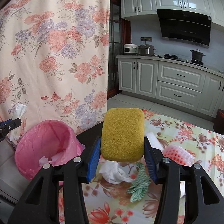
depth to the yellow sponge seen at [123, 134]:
4.4 in
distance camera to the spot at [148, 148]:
3.5 in
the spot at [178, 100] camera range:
55.9 in
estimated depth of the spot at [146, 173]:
8.6 in
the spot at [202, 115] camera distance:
47.9 in
